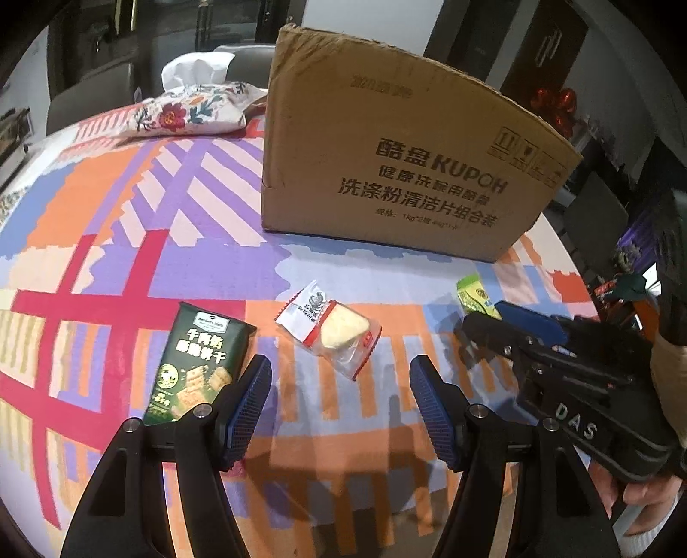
What's the actual width across the pastry packet located at column 323, row 324?
(1) 2 cm
(2) 4 cm
(3) 7 cm
(4) 1 cm
Answer: 2
Tell me how far into the scene the brown cardboard box sits, measured from the camera.
(1) 52 cm
(2) 14 cm
(3) 27 cm
Answer: 2
Whats the length of the pastry packet located at column 323, row 324
(1) 3 cm
(2) 6 cm
(3) 12 cm
(4) 2 cm
Answer: 2
